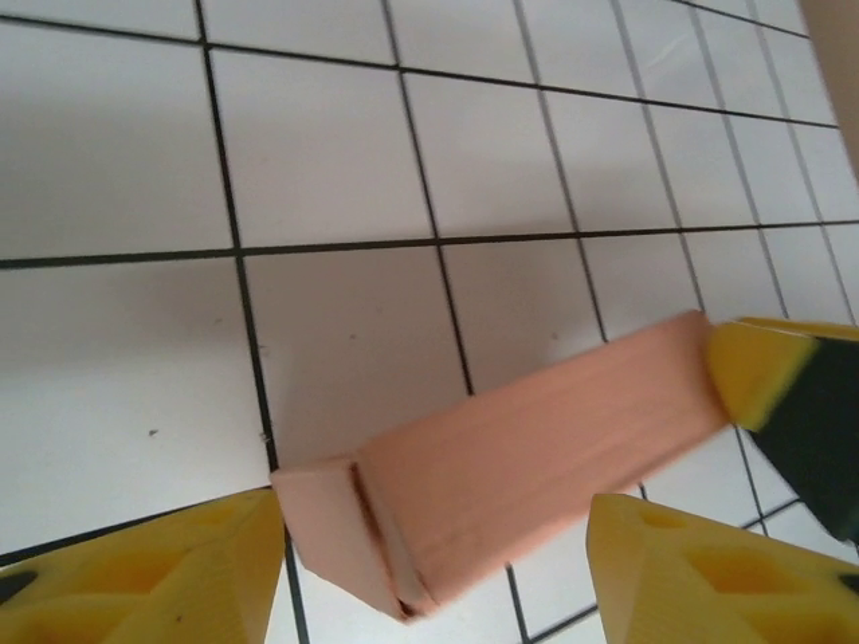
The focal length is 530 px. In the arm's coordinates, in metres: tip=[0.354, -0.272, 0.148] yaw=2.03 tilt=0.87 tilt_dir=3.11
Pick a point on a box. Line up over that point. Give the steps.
Box: at (404, 519)
Where the gripper would land: (351, 506)
Error right in the picture: about 0.010 m
Error up in the picture: about -0.003 m
Picture right, in the arm's axes = (cos(yaw), sin(yaw)) = (cos(2.03), sin(2.03)) = (-0.443, 0.896)
Picture up, in the arm's axes = (-sin(yaw), cos(yaw)) = (-0.896, -0.443)
Move = error right * picture right + error up * picture up = 0.010 * (-0.443, 0.896) + (-0.003) * (-0.896, -0.443) = (-0.002, 0.010) m
Goal = tip + move = (0.354, -0.272) + (-0.002, 0.010) = (0.352, -0.262) m
Length of the move = sqrt((-0.002)^2 + 0.010^2) = 0.010 m
Lined up already (within 0.02 m)? 0.010 < 0.02, so yes
